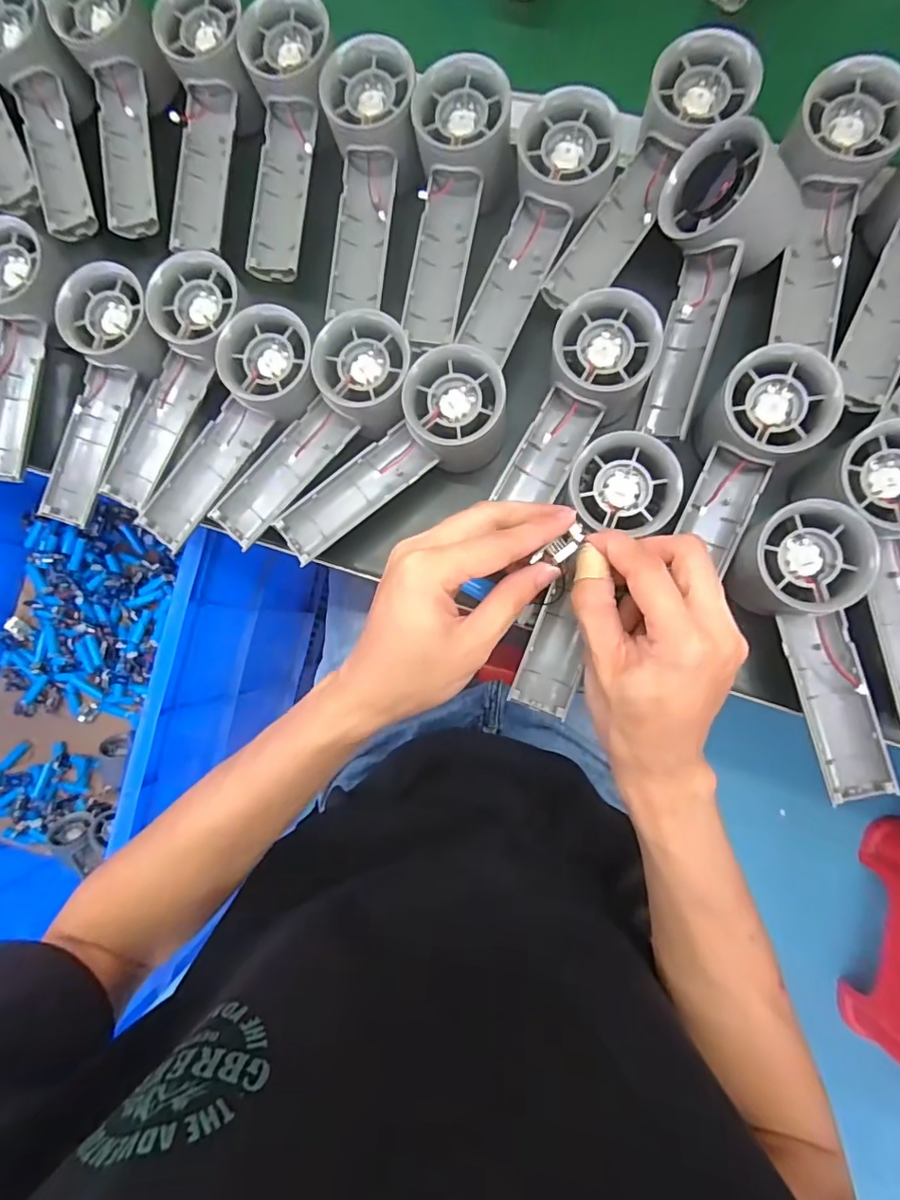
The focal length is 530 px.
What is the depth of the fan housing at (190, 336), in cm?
34.1
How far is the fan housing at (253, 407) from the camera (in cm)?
33.0
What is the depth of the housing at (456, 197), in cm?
33.2
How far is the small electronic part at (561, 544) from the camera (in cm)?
27.5
